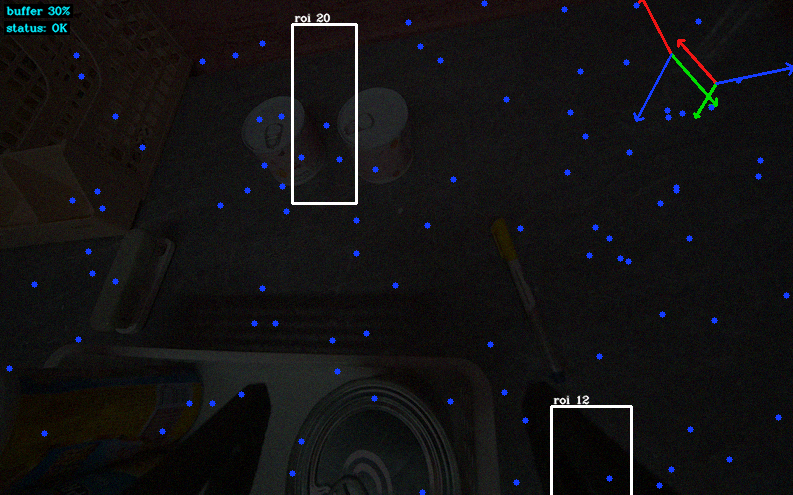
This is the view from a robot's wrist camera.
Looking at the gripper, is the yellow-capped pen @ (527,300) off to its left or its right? I'm going with right.
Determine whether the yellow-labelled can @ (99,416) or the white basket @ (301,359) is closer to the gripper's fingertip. the white basket
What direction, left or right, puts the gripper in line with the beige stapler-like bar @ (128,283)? Left, as far as I can tell.
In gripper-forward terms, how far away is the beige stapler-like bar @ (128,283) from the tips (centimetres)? Estimated 17.9 cm.
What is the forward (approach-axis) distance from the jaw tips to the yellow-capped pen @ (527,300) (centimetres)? 13.9 cm forward.
